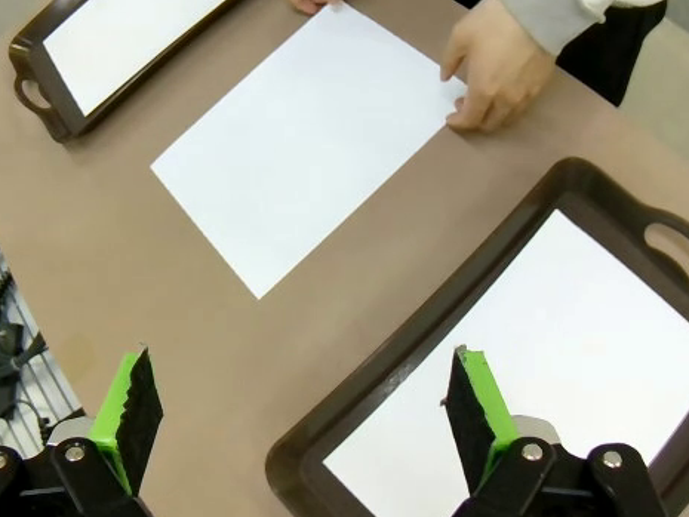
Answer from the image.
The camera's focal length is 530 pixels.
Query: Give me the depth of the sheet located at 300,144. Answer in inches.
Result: 21.4
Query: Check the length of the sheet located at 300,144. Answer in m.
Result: 0.294
